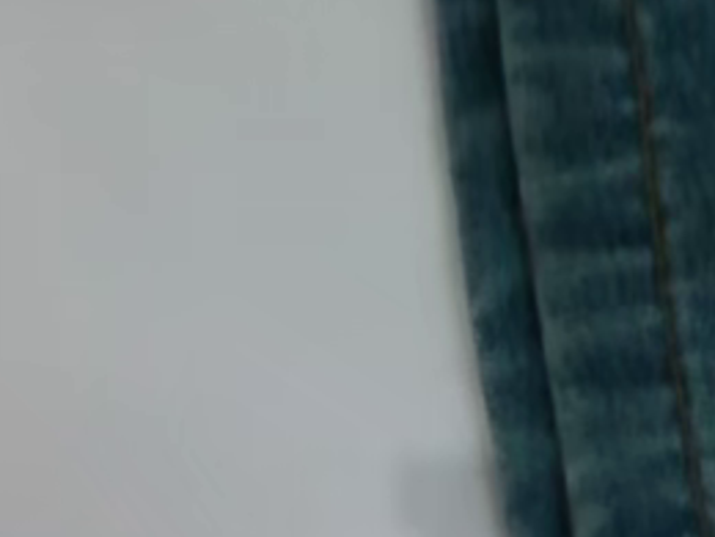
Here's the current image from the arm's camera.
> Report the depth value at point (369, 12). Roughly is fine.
approximately 8 inches
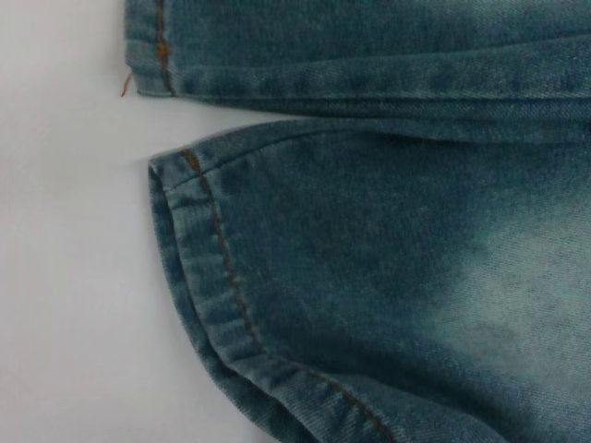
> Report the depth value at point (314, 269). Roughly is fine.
approximately 8 inches
